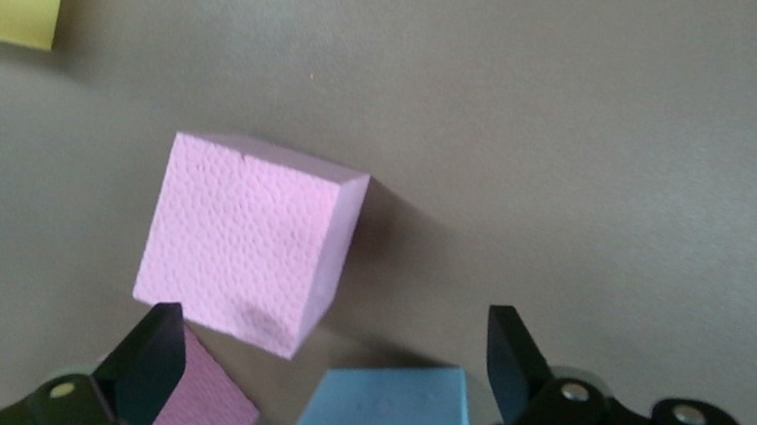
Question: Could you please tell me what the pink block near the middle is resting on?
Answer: A plain grey surface.

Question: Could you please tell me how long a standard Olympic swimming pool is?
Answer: 50 metres.

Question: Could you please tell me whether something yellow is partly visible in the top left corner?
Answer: Yes, part of a yellow object is visible there.

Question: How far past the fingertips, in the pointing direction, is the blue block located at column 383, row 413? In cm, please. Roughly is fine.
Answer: About 2cm along the axis.

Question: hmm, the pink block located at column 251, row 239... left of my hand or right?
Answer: Should be left.

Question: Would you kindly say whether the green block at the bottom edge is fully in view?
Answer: It's blue, not green, and it's partly cut off.

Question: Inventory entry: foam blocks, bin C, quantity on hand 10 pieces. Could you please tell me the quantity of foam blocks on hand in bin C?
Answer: There are 10 pieces on hand in bin C.

